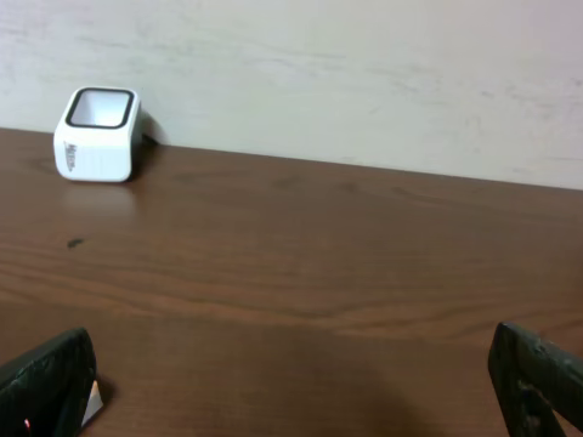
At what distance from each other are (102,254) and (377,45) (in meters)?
0.431

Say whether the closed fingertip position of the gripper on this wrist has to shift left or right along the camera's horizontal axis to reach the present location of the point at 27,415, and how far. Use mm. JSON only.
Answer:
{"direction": "left", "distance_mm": 48}

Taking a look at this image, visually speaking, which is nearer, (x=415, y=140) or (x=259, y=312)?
(x=259, y=312)

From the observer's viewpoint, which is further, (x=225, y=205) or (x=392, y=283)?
(x=225, y=205)

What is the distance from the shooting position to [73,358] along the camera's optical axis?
0.088 meters

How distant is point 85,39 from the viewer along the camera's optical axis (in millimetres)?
535

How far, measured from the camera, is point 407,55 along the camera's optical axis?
538mm

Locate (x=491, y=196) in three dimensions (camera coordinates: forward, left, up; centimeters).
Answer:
(57.8, -29.1, 3.3)

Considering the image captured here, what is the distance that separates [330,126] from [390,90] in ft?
0.321

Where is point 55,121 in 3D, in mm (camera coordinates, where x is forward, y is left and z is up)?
(594, 362, 148)

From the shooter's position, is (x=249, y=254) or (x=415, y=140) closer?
(x=249, y=254)

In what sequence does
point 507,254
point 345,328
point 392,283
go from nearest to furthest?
1. point 345,328
2. point 392,283
3. point 507,254

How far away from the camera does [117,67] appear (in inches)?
21.74

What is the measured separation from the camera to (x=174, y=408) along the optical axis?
24.9 centimetres

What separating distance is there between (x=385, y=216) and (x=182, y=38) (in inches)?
14.25

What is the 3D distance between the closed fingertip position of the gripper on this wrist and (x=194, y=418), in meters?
0.186

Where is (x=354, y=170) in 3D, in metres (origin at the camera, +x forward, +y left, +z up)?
(0.598, -0.094, 0.072)

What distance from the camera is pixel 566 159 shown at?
61.2cm

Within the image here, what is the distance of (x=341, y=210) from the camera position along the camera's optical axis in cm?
49.2

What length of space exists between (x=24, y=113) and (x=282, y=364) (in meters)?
0.568

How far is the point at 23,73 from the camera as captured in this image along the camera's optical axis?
1.834 feet

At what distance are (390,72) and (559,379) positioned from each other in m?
0.540

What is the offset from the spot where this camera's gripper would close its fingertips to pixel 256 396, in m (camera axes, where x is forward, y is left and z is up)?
(0.169, 0.021, -0.085)

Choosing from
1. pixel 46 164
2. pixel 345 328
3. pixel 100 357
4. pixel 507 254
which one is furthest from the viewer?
pixel 46 164

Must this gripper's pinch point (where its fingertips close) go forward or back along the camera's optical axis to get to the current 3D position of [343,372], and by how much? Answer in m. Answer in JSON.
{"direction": "forward", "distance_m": 0.193}

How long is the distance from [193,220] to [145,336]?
0.166 metres

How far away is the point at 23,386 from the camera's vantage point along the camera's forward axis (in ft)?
0.236
